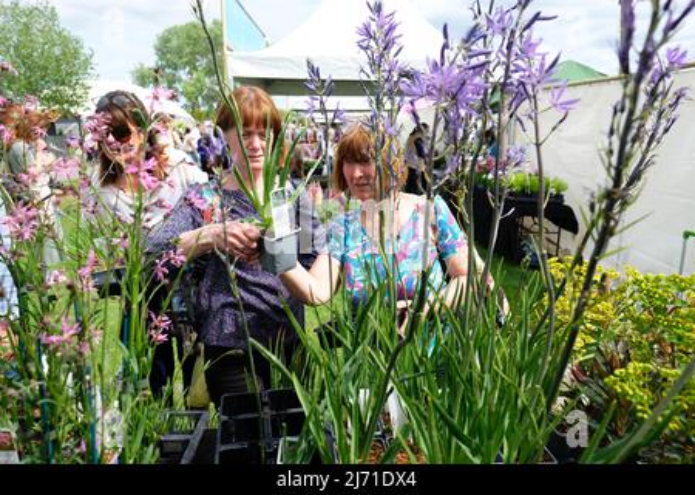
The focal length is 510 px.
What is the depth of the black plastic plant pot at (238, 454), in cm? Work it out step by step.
Endpoints: (216, 453), (260, 453)
True size ≈ 8.6 cm
Size in pixels = 260 - 216 = 44 px
Depth = focal length · true size / size in pixels = 510 · 8.6 / 44 = 99.7 cm
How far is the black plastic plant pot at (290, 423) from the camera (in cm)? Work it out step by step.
Endpoints: (270, 419), (305, 419)
True size ≈ 7.6 cm
Size in pixels = 305 - 270 = 35 px
Depth = focal length · true size / size in pixels = 510 · 7.6 / 35 = 110.7 cm
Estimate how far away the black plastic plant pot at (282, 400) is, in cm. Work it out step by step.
Endpoints: (268, 403), (300, 403)
True size ≈ 7.8 cm
Size in pixels = 300 - 268 = 32 px
Depth = focal length · true size / size in pixels = 510 · 7.8 / 32 = 124.3 cm
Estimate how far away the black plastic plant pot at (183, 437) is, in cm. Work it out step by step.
Endpoints: (192, 410), (172, 463)
True size ≈ 12.7 cm
Size in pixels = √((192 - 172)² + (463 - 410)²) = 57 px
Depth = focal length · true size / size in pixels = 510 · 12.7 / 57 = 113.6 cm
